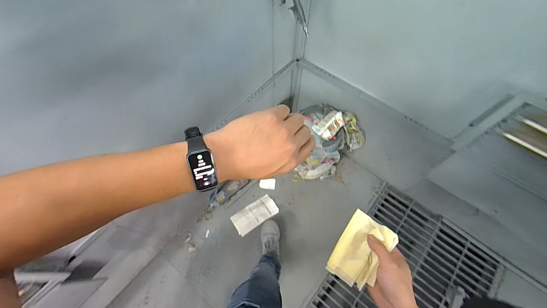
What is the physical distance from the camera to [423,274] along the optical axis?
4.325ft

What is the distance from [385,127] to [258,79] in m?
0.687

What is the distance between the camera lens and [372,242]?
0.426 m

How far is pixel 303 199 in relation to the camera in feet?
4.867

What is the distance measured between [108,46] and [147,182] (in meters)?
0.506

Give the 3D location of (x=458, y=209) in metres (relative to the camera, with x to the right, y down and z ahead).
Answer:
(1.047, 0.315, 1.333)

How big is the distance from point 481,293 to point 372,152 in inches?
36.71

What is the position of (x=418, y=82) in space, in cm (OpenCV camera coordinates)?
(55.3, -27.3, 90.1)

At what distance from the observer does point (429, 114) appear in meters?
0.968

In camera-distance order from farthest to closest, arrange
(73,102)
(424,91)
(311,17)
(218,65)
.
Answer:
1. (311,17)
2. (424,91)
3. (218,65)
4. (73,102)

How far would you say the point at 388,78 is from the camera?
97.1 cm

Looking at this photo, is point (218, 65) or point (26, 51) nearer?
point (26, 51)

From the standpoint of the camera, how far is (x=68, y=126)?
1.829 feet

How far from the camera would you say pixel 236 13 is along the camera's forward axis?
2.506ft

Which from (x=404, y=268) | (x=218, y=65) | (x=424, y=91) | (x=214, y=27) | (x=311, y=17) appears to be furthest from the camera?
(x=311, y=17)

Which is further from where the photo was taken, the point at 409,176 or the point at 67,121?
the point at 409,176

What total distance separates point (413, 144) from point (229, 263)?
44.68 inches

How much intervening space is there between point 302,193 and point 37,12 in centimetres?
132.3

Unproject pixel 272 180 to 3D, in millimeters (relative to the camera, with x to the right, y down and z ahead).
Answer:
(-4, 169, 1496)

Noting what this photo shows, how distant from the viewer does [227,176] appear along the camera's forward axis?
0.264 m

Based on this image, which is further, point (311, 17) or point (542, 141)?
point (311, 17)

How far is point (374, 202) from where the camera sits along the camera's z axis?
1.461m

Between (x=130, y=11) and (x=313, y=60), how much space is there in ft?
2.715
